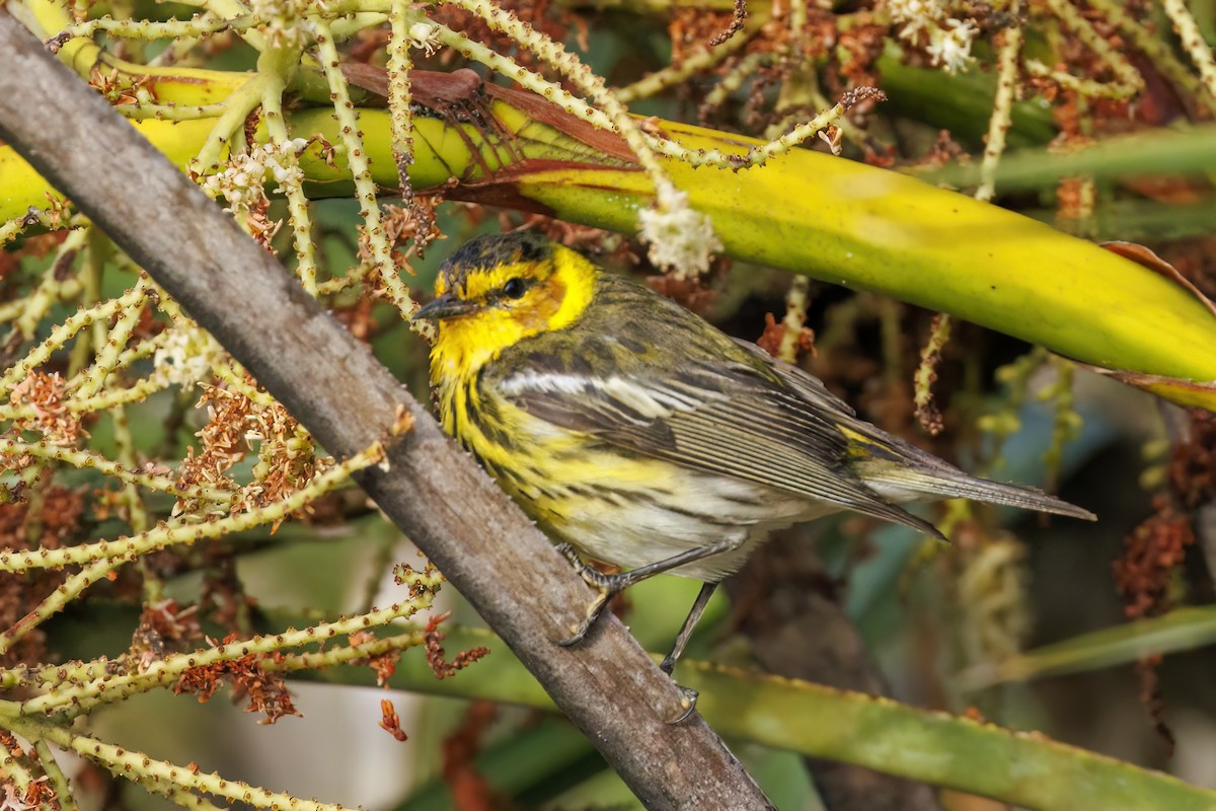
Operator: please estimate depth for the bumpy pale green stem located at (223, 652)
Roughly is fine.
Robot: 29 centimetres
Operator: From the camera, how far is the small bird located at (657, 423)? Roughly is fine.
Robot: 38 centimetres
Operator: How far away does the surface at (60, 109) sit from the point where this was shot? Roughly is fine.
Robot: 26 centimetres
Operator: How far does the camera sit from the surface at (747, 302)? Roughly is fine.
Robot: 47 centimetres
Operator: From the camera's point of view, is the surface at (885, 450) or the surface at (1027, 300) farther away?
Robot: The surface at (885, 450)
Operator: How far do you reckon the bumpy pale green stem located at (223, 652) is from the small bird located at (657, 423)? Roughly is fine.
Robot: 11 centimetres
